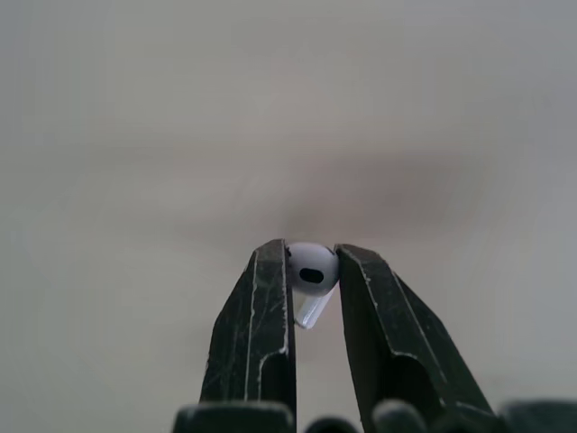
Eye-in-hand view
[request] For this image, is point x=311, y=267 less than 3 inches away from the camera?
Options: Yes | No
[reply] No
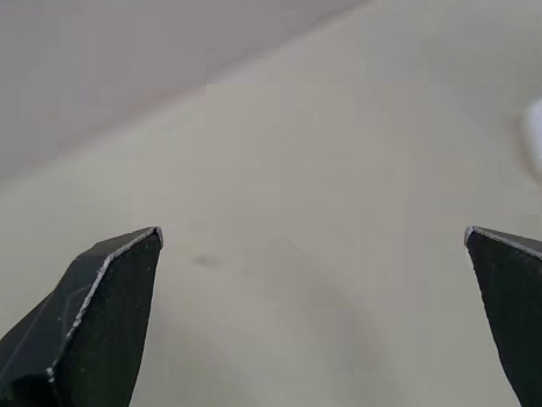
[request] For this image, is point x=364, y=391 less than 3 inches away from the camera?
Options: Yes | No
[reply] No
